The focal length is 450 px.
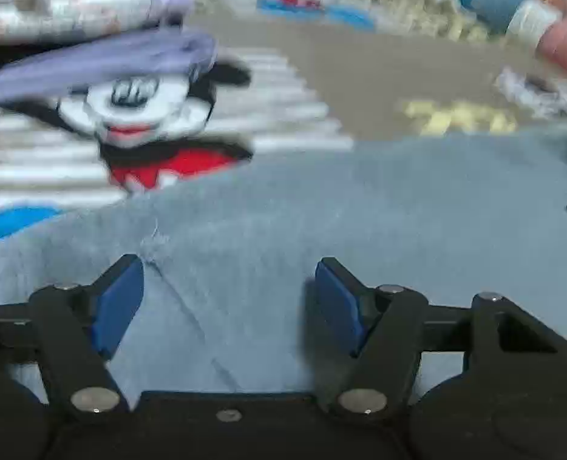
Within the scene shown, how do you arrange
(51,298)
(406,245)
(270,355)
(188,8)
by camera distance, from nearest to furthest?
(51,298)
(270,355)
(406,245)
(188,8)

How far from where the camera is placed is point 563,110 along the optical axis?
51.5 centimetres

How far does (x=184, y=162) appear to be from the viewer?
25.4 centimetres

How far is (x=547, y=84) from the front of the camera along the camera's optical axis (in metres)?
0.594

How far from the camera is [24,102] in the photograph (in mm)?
267

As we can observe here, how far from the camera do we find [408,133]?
34.4 cm

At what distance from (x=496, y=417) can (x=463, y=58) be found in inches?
24.84

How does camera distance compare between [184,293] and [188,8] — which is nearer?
[184,293]

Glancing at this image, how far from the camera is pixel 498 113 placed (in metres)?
0.435

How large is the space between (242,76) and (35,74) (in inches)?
6.57

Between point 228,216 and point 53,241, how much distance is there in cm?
6.5

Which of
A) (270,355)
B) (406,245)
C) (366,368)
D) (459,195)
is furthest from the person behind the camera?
(459,195)

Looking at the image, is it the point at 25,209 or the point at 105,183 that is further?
the point at 105,183

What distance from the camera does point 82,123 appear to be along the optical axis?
0.263 meters

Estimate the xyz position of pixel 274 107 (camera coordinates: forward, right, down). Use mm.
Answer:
(326, -6, -90)

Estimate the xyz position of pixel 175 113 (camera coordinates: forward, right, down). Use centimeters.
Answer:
(29.1, -7.2, -7.7)

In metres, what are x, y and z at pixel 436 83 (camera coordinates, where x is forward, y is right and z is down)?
(0.463, 0.172, -0.155)

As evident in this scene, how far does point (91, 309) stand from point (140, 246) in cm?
5.8

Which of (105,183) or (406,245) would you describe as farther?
(105,183)

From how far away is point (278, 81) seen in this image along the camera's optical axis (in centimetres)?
36.8

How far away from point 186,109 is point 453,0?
2.732 ft

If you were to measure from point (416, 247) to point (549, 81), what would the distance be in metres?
0.614

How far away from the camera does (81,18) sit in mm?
281
